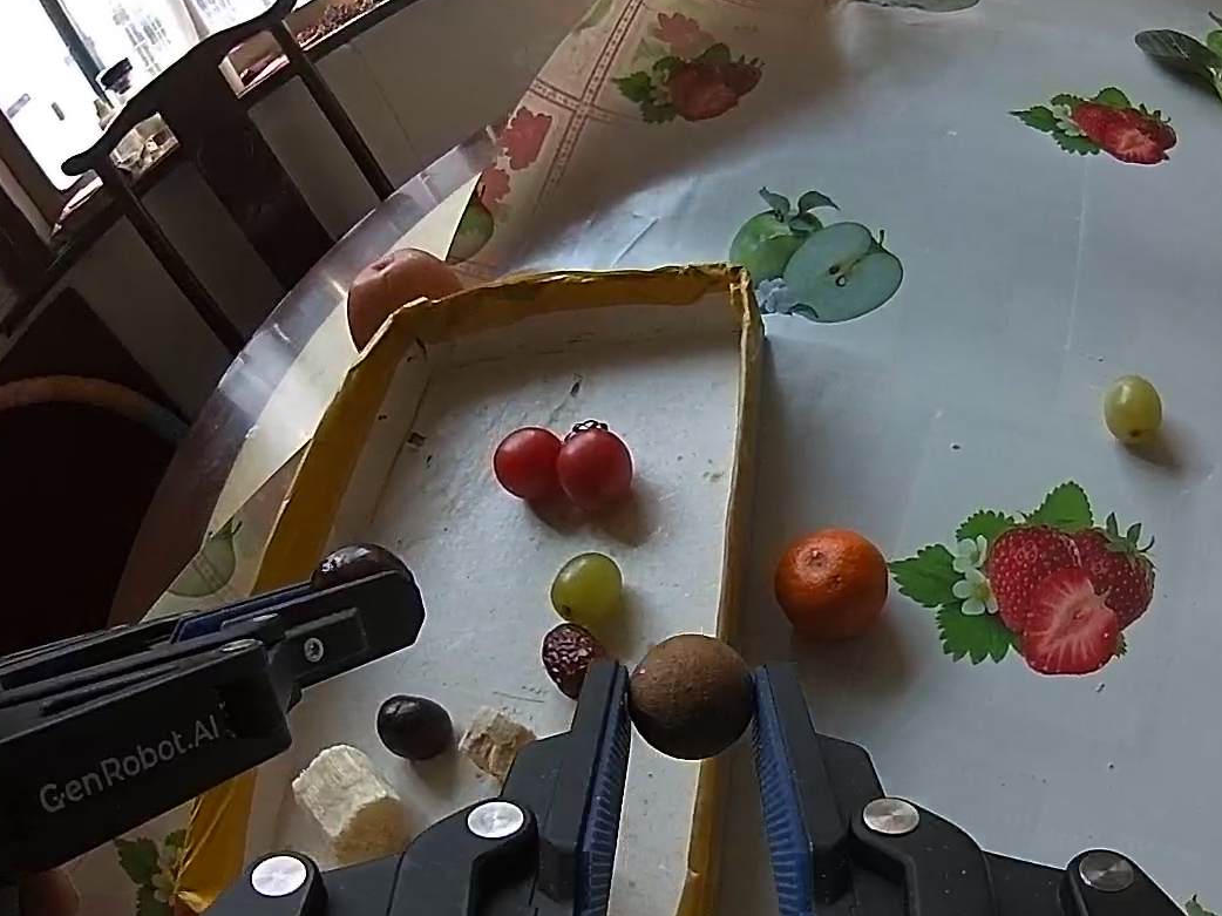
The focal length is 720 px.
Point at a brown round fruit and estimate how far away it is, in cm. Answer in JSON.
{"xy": [691, 693], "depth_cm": 11.2}
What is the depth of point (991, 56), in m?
0.349
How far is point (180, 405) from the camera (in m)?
1.064
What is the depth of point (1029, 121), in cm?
32.1
